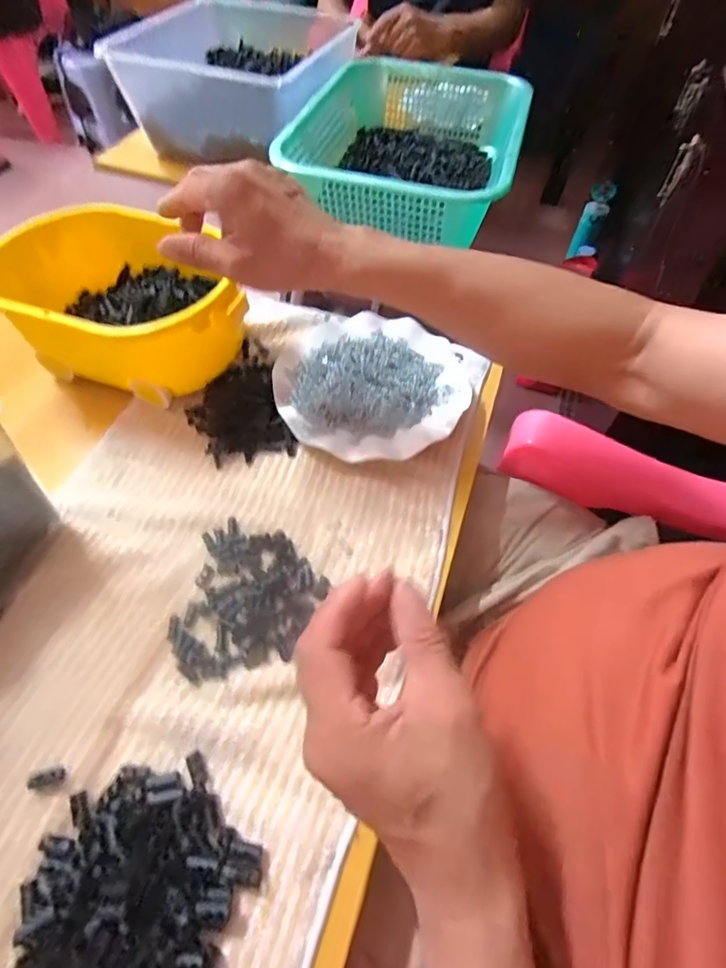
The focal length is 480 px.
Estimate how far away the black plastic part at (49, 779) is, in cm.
29.9
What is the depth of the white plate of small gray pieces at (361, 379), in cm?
48.3
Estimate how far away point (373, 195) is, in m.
0.65
